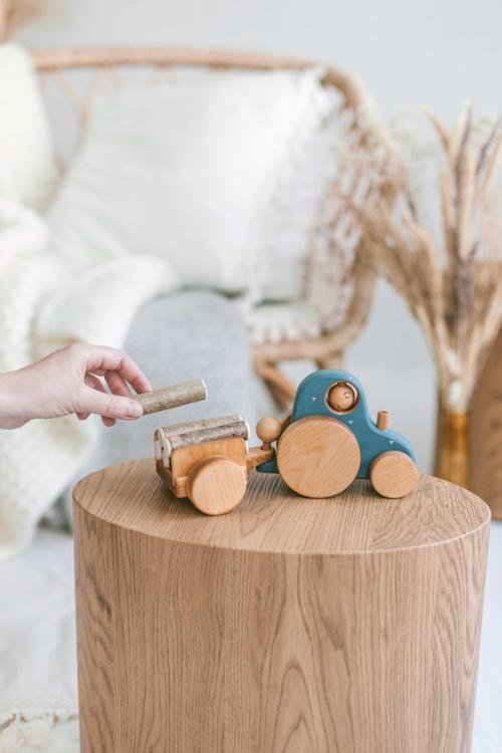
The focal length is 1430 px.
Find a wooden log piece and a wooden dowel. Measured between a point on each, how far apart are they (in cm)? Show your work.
Wooden log piece: pixel (204, 435), depth ≈ 133.9 cm
Wooden dowel: pixel (197, 425), depth ≈ 134.9 cm
Offset in the image plane ≈ 1.1 cm
Depth offset = 134.9 - 133.9 = 1.0 cm
Total distance = √(offset in the image plane² + depth offset²) = √(1.1² + 1.0²) = 1.5 cm
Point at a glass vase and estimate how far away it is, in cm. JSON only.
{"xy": [452, 446], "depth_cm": 218.5}
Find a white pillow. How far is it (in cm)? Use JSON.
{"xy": [190, 175], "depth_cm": 231.3}
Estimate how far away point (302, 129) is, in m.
2.373
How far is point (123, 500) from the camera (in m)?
1.323
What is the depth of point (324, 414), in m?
1.351
